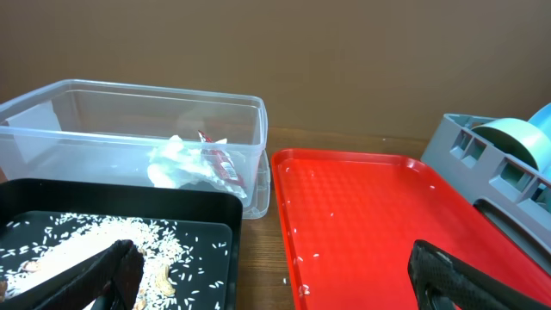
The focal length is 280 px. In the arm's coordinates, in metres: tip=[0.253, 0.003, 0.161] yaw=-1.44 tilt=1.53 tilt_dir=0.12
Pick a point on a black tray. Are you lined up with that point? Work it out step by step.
Black tray: pixel (33, 197)
Going straight down, the gripper lands: below the picture
Offset right in the picture ≈ -0.260 m
Offset up in the picture ≈ 0.187 m
Picture right, in the arm's axes = (cos(yaw), sin(yaw)) = (cos(-1.44), sin(-1.44)) = (0.130, -0.991)
Picture up, in the arm's axes = (-sin(yaw), cos(yaw)) = (0.991, 0.130)
Move = offset right × picture right + offset up × picture up = -0.260 × (0.130, -0.991) + 0.187 × (0.991, 0.130) = (0.152, 0.282) m
New position = tip + move = (0.253, 0.003) + (0.152, 0.282) = (0.405, 0.285) m
Length of the move = √(0.152² + 0.282²) = 0.320 m
Lined up (within 0.02 m)? 0.320 ≥ 0.02, so no
